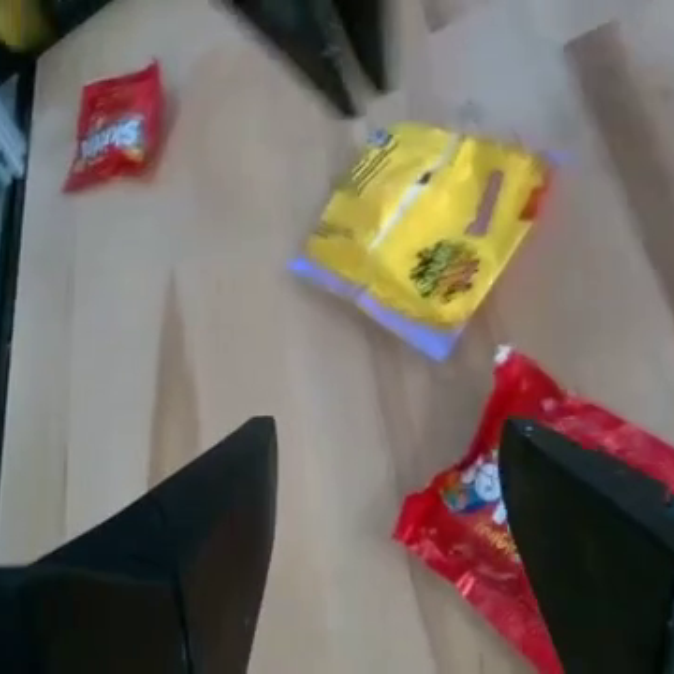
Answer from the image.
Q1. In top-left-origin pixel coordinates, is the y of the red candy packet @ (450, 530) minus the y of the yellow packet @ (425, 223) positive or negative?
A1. positive

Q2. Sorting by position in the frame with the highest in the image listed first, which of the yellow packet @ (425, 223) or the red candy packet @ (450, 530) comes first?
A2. the yellow packet

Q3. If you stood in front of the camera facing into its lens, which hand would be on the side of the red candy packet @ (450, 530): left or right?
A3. left

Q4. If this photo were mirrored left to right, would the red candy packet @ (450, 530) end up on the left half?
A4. yes

